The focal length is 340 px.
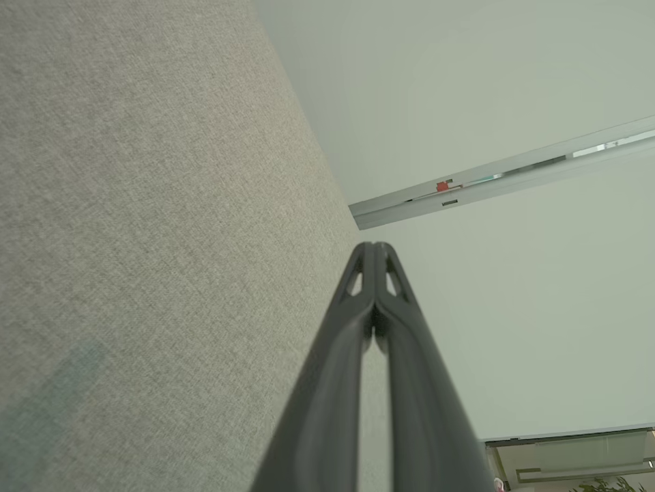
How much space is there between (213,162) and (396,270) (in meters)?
0.176

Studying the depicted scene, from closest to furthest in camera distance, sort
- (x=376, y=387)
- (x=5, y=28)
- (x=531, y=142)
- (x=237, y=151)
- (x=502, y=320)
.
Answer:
(x=5, y=28)
(x=237, y=151)
(x=376, y=387)
(x=531, y=142)
(x=502, y=320)

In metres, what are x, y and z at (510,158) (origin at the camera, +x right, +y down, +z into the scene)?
(0.380, -0.182, 0.649)

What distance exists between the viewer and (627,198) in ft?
2.077

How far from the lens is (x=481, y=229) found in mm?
750

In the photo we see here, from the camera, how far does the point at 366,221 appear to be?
809 mm

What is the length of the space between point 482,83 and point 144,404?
688 mm

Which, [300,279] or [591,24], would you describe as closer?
[300,279]

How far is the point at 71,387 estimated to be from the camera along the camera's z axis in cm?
13.6

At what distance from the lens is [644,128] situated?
56.2 cm

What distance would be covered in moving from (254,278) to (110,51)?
15.1cm

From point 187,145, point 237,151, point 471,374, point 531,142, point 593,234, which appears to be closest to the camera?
point 187,145

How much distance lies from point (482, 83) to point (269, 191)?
1.753 ft

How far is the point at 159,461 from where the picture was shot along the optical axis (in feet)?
0.521

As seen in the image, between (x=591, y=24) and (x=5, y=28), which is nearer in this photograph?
(x=5, y=28)

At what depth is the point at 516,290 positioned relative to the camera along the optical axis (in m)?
0.813

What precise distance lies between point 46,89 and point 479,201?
73.4 centimetres

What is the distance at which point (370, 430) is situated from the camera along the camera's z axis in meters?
0.333

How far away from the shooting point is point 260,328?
0.229m

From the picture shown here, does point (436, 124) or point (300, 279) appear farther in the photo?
point (436, 124)

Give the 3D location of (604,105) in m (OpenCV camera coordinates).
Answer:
(0.522, -0.266, 0.557)

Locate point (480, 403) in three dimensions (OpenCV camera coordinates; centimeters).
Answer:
(51.1, 52.6, 107.0)
